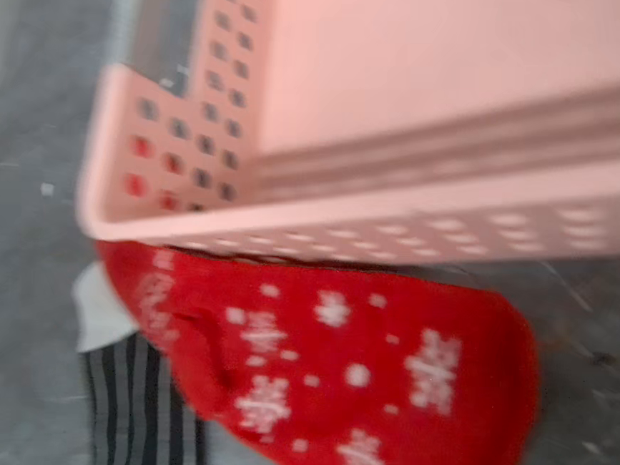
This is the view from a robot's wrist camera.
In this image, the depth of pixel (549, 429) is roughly 0.148 meters.
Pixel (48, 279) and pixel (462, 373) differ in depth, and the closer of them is pixel (462, 373).
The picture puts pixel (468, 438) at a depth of 0.149 meters.
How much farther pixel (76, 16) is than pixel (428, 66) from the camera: 0.192 meters.
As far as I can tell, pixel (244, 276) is 0.168 meters from the camera.
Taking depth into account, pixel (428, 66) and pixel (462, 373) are 0.113 meters apart.
